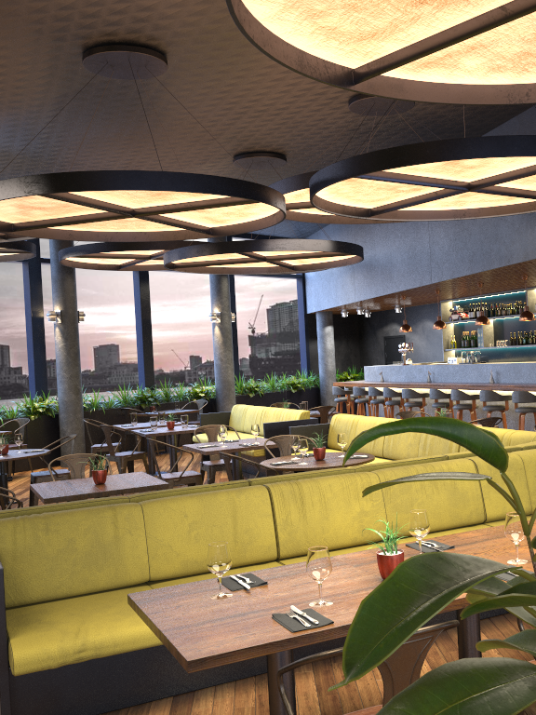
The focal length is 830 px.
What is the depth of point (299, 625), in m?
2.873
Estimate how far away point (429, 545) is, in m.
3.802
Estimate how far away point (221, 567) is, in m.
3.160
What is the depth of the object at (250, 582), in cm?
337.3
